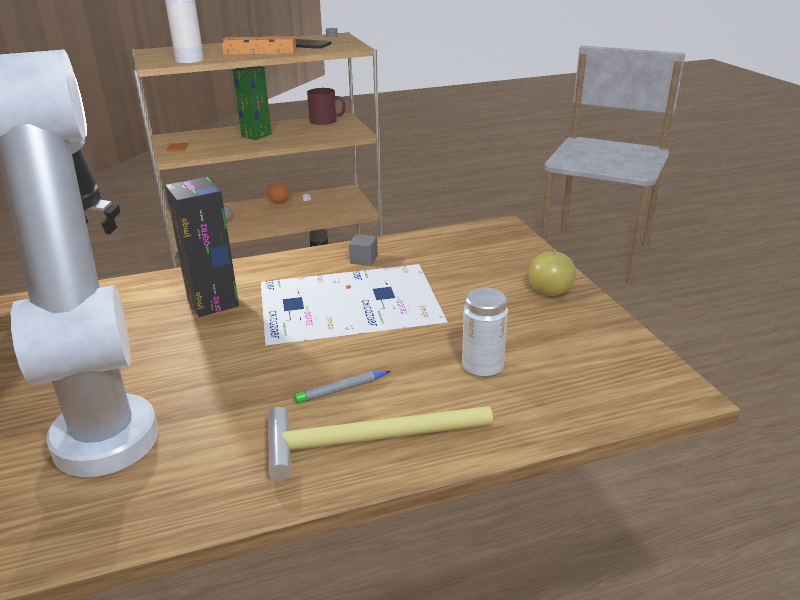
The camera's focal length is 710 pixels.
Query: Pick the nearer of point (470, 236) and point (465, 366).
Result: Point (465, 366)
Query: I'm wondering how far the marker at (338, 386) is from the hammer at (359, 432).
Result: 11.4 centimetres
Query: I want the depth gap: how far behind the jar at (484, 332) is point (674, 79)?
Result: 186.5 centimetres
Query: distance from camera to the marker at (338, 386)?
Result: 100.5 centimetres
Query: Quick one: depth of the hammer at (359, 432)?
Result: 90.7 centimetres
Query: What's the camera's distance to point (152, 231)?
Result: 346.9 centimetres
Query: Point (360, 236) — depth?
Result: 135.2 centimetres
